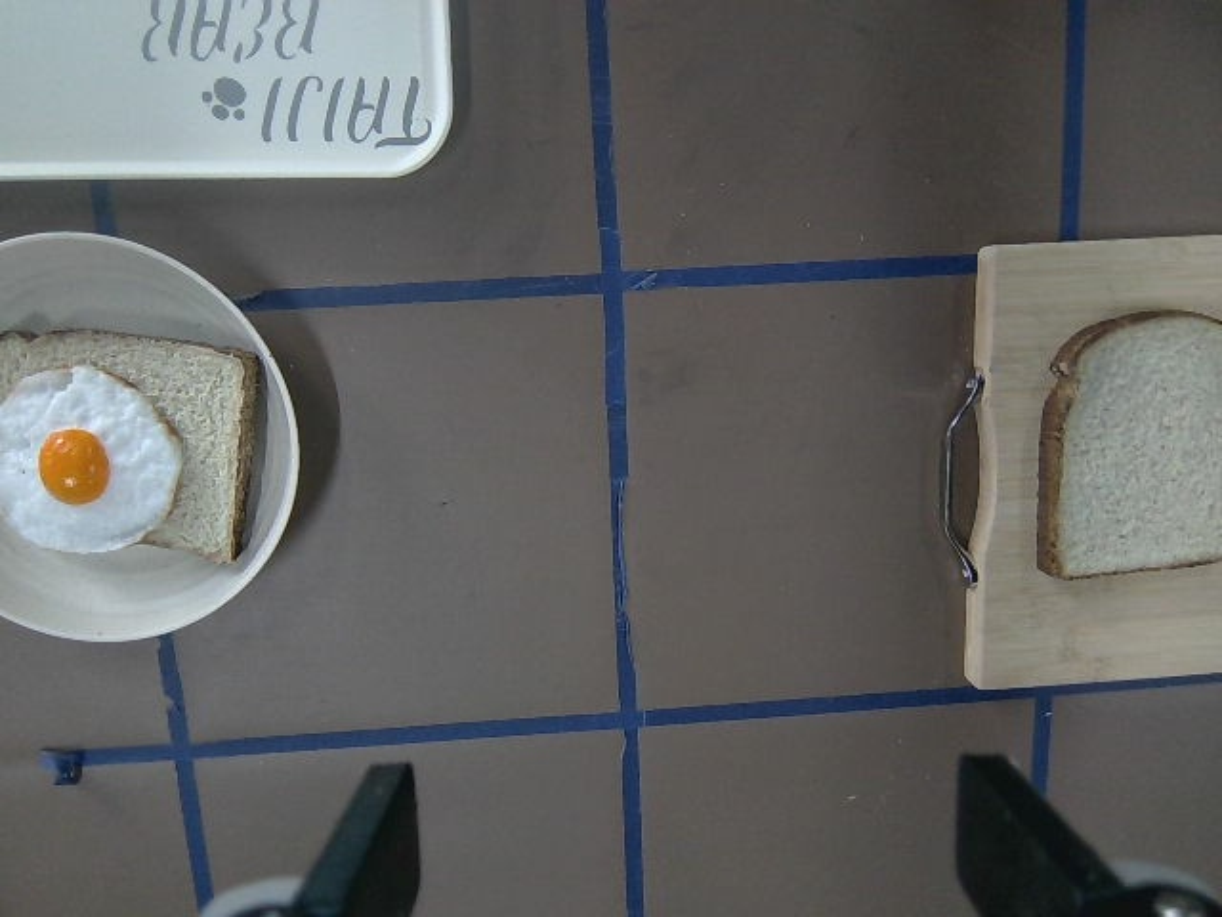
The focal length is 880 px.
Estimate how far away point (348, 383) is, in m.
0.450
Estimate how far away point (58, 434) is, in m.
0.420
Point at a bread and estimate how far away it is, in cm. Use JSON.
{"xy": [1131, 430], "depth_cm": 45.1}
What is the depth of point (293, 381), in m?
0.449
